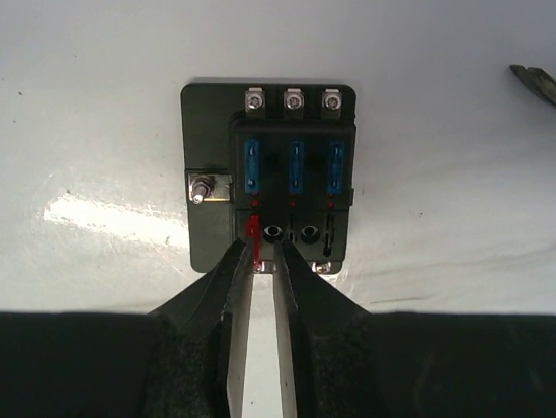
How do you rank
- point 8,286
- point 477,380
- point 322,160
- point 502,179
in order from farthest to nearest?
point 8,286
point 502,179
point 322,160
point 477,380

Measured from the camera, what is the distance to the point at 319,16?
15.5cm

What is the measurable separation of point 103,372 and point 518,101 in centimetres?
18.7

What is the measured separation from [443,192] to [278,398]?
0.144 meters

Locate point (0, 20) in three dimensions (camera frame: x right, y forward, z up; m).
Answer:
(-0.112, 0.155, 0.076)

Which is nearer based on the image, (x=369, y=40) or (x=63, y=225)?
(x=369, y=40)

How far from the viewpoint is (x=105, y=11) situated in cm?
15.4

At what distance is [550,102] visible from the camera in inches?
6.58

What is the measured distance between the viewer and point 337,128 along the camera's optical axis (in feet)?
0.505

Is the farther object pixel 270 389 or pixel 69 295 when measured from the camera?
pixel 270 389

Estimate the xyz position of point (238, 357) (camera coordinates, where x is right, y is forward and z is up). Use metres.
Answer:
(-0.010, 0.102, -0.038)

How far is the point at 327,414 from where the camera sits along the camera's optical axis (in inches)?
2.14

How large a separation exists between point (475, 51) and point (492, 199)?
6.7 centimetres

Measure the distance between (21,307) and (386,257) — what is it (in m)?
0.189

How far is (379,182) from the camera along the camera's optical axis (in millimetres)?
180

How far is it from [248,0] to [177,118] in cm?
5.5

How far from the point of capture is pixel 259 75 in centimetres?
16.3

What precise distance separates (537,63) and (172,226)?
0.564ft

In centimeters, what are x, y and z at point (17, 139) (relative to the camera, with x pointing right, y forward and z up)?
(-11.6, 17.3, 3.1)

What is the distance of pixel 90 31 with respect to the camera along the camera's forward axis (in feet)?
0.514

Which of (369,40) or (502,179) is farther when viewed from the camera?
(502,179)

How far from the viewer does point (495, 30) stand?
15.7cm

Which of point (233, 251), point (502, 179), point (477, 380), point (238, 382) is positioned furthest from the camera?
point (502, 179)
